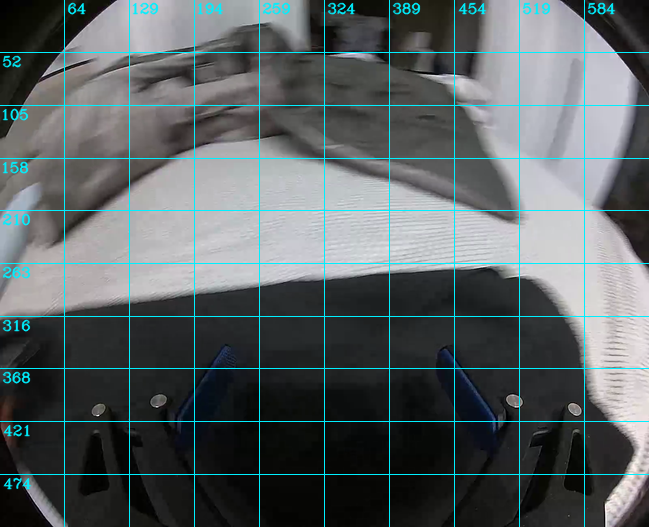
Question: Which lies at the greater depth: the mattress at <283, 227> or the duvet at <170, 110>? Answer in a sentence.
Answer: That would be the duvet.

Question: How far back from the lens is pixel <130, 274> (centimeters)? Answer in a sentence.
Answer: Its depth is about 23.4 cm.

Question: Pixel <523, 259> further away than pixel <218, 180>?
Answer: no

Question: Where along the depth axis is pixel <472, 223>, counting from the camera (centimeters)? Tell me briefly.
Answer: 29.7 cm.

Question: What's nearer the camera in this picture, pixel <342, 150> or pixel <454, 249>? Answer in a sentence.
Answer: I'd say pixel <454, 249>.

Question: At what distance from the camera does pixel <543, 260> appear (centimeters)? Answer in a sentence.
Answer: It's roughly 25.8 cm from the lens.

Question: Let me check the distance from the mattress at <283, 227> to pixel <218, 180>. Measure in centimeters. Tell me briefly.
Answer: Looks like 18.1 cm.

